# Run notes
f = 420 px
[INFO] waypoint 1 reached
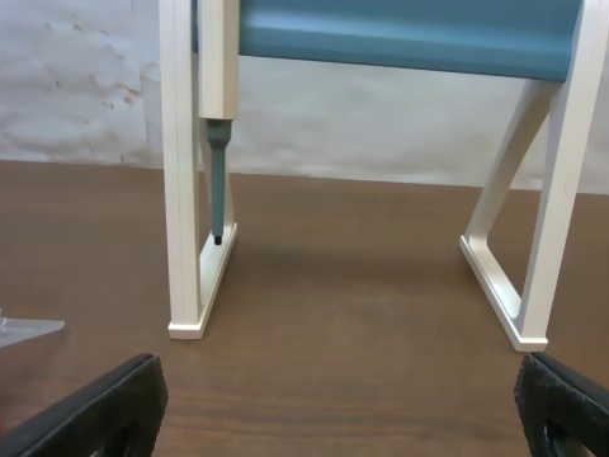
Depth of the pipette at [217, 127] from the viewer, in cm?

27.3 cm.

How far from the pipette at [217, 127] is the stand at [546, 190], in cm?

23.8 cm.

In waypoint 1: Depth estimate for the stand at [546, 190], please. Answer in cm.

29.3 cm.

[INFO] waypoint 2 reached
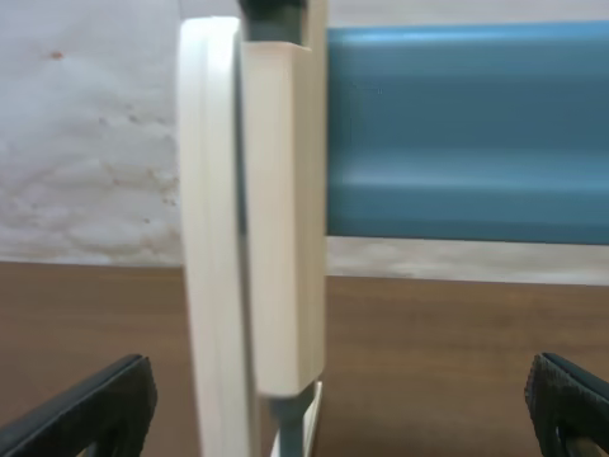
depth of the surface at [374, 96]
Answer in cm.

14.1 cm.

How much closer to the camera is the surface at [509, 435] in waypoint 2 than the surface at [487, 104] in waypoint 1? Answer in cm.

27.3 cm.

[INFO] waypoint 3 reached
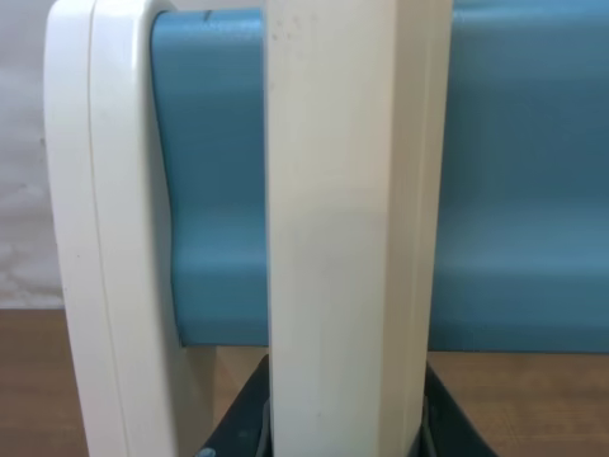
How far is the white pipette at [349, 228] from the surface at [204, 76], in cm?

4.3 cm.

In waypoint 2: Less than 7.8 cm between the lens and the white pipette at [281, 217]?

Nope.

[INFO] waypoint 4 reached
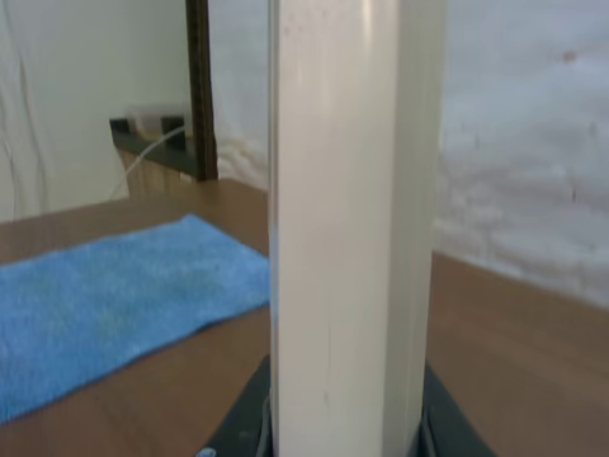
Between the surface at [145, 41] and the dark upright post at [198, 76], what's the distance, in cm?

79.2 cm.

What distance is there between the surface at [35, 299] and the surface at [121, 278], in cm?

8.5 cm.

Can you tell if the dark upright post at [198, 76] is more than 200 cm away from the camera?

Nope.

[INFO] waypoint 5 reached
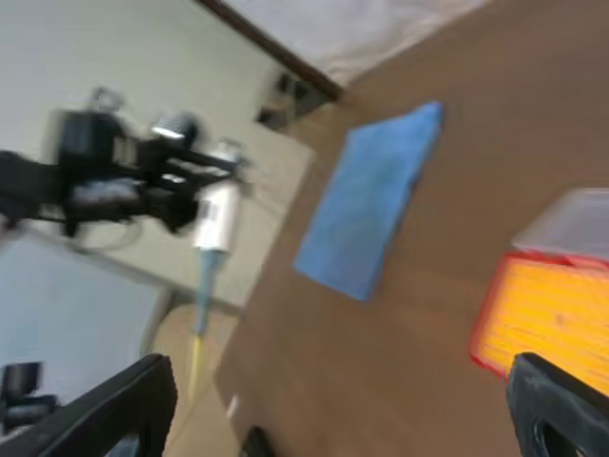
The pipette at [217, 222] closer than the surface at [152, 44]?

Yep.

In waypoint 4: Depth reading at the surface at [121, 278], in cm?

50.9 cm.

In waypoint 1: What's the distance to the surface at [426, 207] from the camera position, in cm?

55.6 cm.

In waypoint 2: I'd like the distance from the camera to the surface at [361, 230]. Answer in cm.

15.0 cm.

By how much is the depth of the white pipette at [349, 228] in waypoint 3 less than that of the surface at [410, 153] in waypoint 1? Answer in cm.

54.3 cm.

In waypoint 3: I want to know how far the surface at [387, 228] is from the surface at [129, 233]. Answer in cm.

5.3 cm.

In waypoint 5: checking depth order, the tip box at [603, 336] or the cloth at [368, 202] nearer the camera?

The tip box.

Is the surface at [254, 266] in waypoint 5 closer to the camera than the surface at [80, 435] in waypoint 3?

Nope.

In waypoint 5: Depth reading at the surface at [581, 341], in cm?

22.8 cm.

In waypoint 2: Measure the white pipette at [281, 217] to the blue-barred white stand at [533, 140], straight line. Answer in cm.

8.8 cm.

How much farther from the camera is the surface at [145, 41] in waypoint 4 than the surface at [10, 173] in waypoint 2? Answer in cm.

104.0 cm.

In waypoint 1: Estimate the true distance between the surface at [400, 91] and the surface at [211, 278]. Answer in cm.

36.6 cm.

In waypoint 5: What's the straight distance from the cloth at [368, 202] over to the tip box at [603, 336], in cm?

45.8 cm.

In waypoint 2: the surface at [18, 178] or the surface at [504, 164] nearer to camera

The surface at [504, 164].

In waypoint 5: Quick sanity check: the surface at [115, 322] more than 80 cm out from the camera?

Yep.

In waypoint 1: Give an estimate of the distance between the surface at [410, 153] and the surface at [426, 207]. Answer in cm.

9.6 cm.

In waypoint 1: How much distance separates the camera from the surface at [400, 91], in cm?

56.4 cm.

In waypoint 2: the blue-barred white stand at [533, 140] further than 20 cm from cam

Nope.

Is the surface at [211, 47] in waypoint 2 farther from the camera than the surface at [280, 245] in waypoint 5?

Nope.

